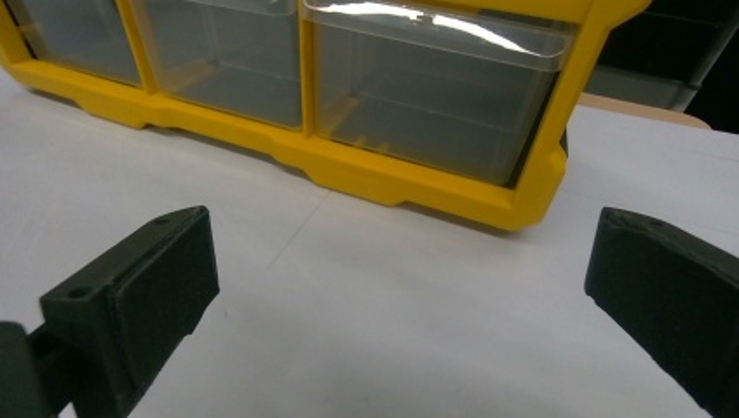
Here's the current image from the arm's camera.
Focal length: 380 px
How far away does point (722, 126) sit from the point where this was shot? Measure in centimetres. -> about 116.7 centimetres
Which has the larger depth value, point (157, 150) or point (291, 216)? -> point (157, 150)
What's farther from the viewpoint: point (485, 274) or point (352, 136)? -> point (352, 136)
How far from point (338, 155) is point (91, 256)? Measure in centimetres. -> about 13.2 centimetres
